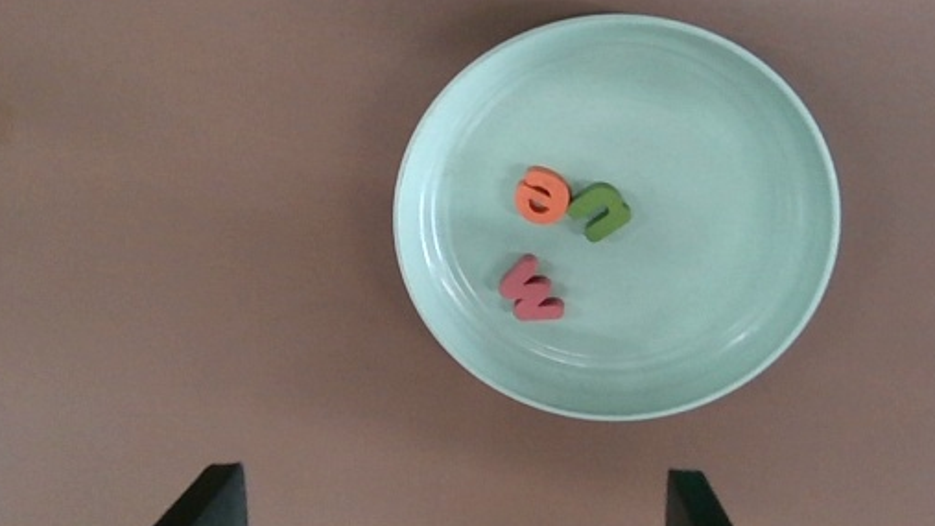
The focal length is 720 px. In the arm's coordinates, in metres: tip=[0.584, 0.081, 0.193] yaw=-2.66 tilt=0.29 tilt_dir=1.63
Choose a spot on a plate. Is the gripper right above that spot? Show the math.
Plate: at (727, 202)
Spot straight below the gripper: (529, 203)
Error right in the image ≈ 0.091 m
Error up in the image ≈ 0.001 m
Image right, in the arm's axes = (cos(yaw), sin(yaw)) = (cos(-2.66), sin(-2.66)) = (-0.886, -0.463)
Image up, in the arm's axes = (-sin(yaw), cos(yaw)) = (0.463, -0.886)
Move = error right × image right + error up × image up = 0.091 × (-0.886, -0.463) + 0.001 × (0.463, -0.886) = (-0.080, -0.043) m
New position = tip + move = (0.584, 0.081) + (-0.080, -0.043) = (0.504, 0.038) m
Length of the move = √((-0.080)² + (-0.043)²) = 0.091 m
Lined up (within 0.02 m)? 0.091 ≥ 0.02, so no
